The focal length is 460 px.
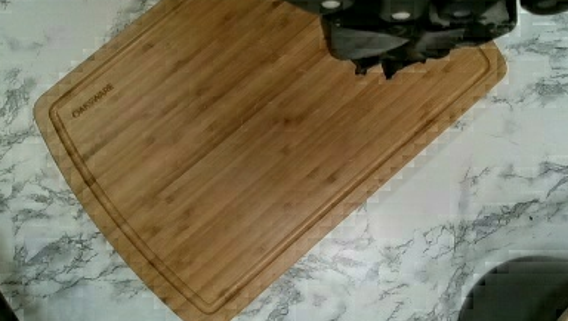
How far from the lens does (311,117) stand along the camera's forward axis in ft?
1.481

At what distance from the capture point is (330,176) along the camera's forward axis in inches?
17.41

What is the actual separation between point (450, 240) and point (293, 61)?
0.235m

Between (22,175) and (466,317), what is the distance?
45.5cm

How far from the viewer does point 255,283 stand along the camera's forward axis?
43.8cm

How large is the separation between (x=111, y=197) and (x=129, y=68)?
0.132 metres

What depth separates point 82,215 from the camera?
0.463 m

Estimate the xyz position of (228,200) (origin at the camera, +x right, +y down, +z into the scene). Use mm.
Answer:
(-54, 39, 445)

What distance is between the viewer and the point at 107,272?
0.452m

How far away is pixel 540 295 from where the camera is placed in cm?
33.4

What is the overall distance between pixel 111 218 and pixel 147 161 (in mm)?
64

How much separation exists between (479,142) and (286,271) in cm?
23.1

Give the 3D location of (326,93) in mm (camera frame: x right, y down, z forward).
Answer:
(42, -67, 454)

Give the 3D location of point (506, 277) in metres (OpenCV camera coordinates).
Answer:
(0.196, 0.103, 0.399)

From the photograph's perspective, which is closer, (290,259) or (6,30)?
(290,259)

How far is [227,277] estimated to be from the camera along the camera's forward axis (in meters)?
0.437

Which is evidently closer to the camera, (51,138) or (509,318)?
(509,318)

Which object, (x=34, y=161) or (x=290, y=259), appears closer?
(x=290, y=259)

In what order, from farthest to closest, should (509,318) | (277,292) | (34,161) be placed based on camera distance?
(34,161) → (277,292) → (509,318)

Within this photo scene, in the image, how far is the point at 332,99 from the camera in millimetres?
453

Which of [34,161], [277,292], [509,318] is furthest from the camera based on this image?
[34,161]

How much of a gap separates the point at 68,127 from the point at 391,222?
1.106ft

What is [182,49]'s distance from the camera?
472 mm
